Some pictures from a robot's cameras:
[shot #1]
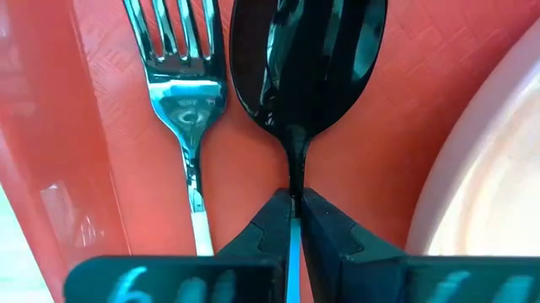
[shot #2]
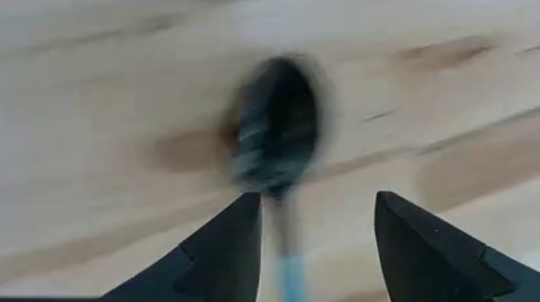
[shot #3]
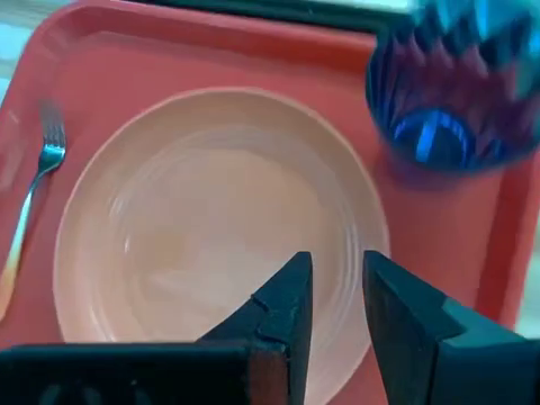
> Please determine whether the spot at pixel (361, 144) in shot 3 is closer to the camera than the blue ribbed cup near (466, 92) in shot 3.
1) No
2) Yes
1
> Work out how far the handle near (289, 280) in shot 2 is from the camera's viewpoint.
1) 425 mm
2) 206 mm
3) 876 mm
2
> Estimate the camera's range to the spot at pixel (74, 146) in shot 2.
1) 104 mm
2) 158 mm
2
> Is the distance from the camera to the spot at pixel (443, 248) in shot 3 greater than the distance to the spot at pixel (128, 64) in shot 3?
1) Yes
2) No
2
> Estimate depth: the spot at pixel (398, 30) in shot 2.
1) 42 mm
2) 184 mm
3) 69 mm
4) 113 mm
2
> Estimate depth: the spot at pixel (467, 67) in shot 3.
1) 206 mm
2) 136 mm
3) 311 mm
1
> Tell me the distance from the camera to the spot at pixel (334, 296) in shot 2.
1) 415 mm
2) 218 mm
2
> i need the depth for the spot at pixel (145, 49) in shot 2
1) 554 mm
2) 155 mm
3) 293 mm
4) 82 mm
2
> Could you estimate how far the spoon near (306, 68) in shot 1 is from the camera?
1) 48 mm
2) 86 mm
2
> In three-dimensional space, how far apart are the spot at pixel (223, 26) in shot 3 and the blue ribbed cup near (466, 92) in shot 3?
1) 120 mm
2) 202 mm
2
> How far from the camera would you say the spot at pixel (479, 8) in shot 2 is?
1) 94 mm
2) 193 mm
2
